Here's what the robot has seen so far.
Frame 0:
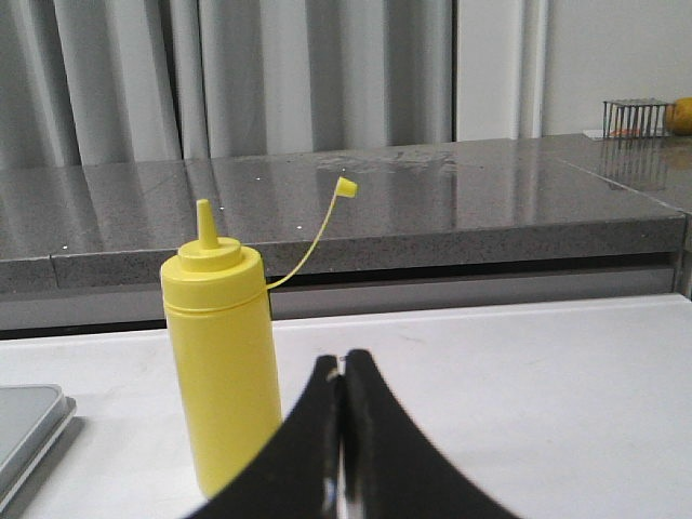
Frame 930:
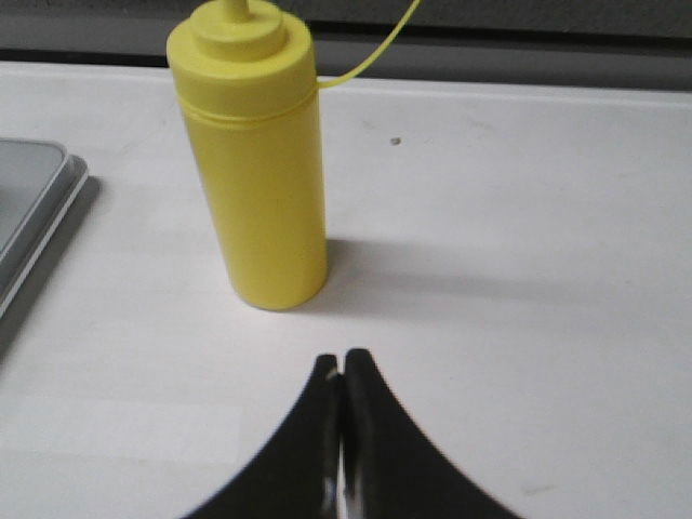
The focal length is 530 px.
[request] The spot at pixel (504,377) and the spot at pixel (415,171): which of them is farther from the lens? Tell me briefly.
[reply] The spot at pixel (415,171), it's more distant.
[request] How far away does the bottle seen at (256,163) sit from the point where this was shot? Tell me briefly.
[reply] Estimated at 0.229 m.
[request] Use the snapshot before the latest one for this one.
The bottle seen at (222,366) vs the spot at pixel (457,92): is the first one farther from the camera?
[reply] no
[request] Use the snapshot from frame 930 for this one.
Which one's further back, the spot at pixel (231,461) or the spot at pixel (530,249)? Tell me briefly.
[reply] The more distant is the spot at pixel (530,249).
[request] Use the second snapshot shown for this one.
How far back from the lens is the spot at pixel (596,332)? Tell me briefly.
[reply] Roughly 0.328 m from the viewpoint.
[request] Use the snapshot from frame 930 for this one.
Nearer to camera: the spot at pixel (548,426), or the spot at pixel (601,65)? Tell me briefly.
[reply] It looks like the spot at pixel (548,426) is nearer.
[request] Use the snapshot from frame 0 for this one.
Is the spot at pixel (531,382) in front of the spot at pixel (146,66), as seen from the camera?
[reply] yes
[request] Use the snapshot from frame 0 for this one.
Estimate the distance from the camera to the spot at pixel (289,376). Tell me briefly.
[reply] Looks like 0.506 m.
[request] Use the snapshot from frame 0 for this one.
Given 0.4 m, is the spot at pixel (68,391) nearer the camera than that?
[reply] no
